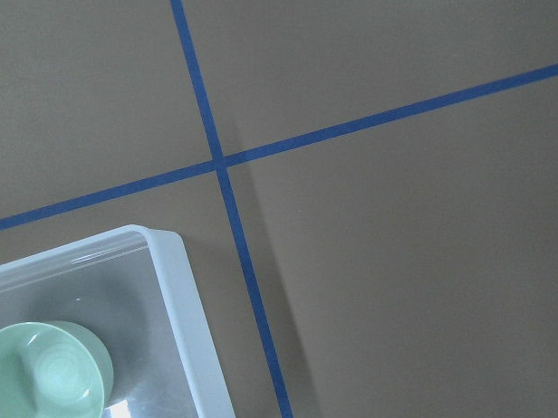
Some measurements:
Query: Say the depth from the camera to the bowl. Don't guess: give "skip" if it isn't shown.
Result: About 38.1cm.
